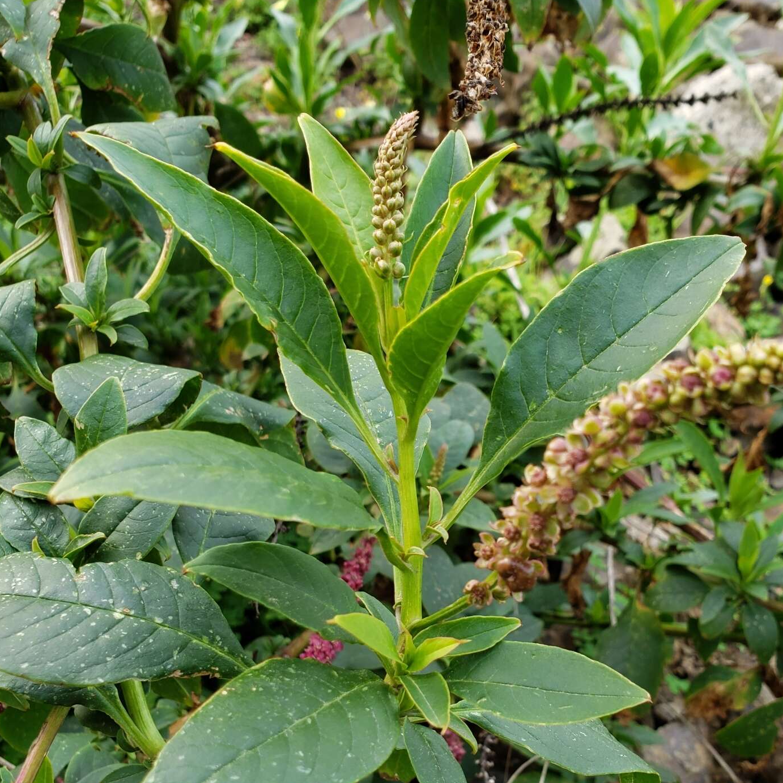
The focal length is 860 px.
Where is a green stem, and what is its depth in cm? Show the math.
Pixel: (409, 522)
Opposite edges: (399, 399), (409, 624)
Size in the image = √((409 - 399)² + (624 - 399)²) = 225 px
Actual size ≈ 9.2 cm
Depth = focal length · actual size / size in the image = 860 · 9.2 / 225 = 35.2 cm
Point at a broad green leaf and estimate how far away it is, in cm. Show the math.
Pixel: (211, 479)
Opposite edges: (75, 463), (360, 500)
Size in the image = √((360 - 75)² + (500 - 463)²) = 287 px
Actual size ≈ 8.8 cm
Depth = focal length · actual size / size in the image = 860 · 8.8 / 287 = 26.4 cm
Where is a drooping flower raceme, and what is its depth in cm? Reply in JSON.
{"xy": [622, 443], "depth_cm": 31.8}
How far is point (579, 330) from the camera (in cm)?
33.6
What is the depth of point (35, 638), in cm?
29.8
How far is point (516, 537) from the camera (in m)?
0.328
